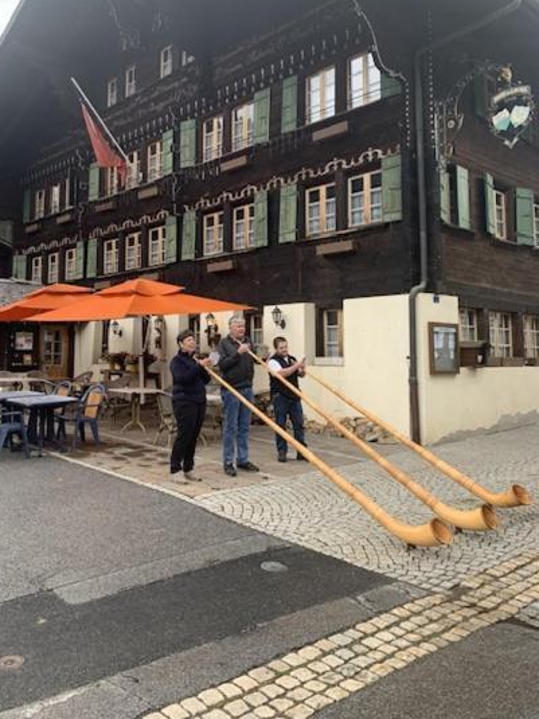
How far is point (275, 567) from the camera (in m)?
4.969
